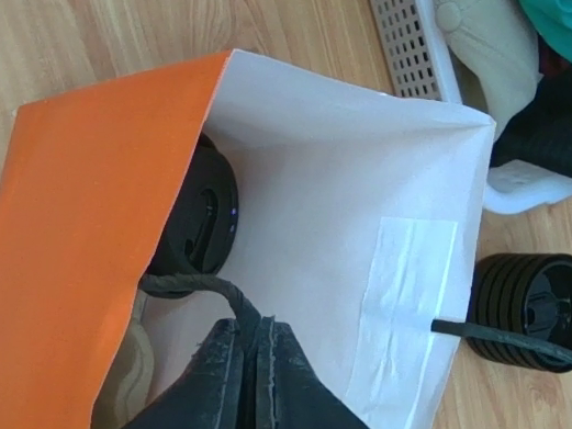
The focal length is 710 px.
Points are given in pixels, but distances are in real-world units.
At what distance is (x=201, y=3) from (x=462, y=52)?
0.587ft

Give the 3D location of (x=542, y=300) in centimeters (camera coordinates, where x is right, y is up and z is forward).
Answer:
(19.8, -6.7, 55.5)

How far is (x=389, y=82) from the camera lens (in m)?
0.561

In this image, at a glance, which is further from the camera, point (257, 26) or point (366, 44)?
point (366, 44)

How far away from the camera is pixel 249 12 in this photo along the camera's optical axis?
19.96 inches

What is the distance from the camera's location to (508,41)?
1.424ft

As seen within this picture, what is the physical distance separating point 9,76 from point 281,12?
0.648 feet

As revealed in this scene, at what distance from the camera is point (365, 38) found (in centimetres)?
55.1

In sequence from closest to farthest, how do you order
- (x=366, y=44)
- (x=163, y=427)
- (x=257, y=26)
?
(x=163, y=427)
(x=257, y=26)
(x=366, y=44)

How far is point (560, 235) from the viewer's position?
0.645 m

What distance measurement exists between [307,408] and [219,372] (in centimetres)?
2.0

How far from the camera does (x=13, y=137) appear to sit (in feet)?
1.394

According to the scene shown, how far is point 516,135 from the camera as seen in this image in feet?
1.652

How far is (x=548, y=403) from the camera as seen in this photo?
2.098ft

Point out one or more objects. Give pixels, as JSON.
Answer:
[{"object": "round black plastic lid", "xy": [201, 209]}]

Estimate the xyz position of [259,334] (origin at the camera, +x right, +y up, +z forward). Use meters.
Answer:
(-0.005, -0.022, 0.132)

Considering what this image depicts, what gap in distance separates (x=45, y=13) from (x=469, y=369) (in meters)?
0.427
